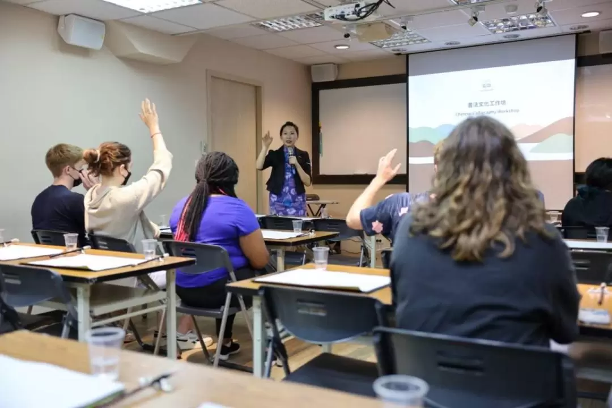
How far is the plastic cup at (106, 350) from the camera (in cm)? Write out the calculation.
Opposite edges: (111, 326), (112, 379)
Actual size parallel to the image plane ≈ 10.5 cm
Apparent size = √((112 − 111)² + (379 − 326)²) = 53 px
Focal length ≈ 540 px
Depth = focal length × actual size / apparent size = 540 × 10.5 / 53 = 107.0 cm
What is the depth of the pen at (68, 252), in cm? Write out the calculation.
Opposite edges: (49, 256), (93, 247)
Actual size parallel to the image plane ≈ 23.1 cm
Apparent size = √((93 − 49)² + (256 − 247)²) = 45 px
Depth = focal length × actual size / apparent size = 540 × 23.1 / 45 = 277.2 cm
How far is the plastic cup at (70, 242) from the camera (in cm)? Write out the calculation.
Opposite edges: (70, 233), (70, 250)
Actual size parallel to the image plane ≈ 9.3 cm
Apparent size = 250 − 233 = 17 px
Depth = focal length × actual size / apparent size = 540 × 9.3 / 17 = 295.4 cm
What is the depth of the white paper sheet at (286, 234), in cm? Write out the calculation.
Opposite edges: (261, 231), (305, 234)
Actual size parallel to the image plane ≈ 28.6 cm
Apparent size = √((305 − 261)² + (234 − 231)²) = 44 px
Depth = focal length × actual size / apparent size = 540 × 28.6 / 44 = 351.0 cm
